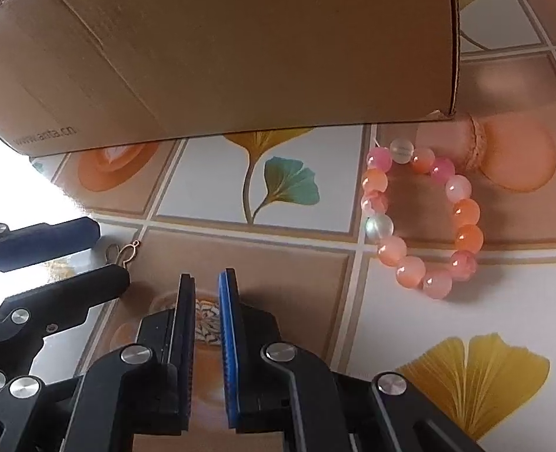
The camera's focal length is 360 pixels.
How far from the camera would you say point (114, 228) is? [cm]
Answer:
16.8 centimeters
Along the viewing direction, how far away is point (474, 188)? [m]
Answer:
0.121 meters
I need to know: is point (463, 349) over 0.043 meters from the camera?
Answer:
Yes
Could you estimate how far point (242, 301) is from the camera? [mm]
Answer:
130 millimeters
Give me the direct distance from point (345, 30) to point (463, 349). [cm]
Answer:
11.0 centimeters
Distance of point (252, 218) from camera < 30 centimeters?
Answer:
Yes
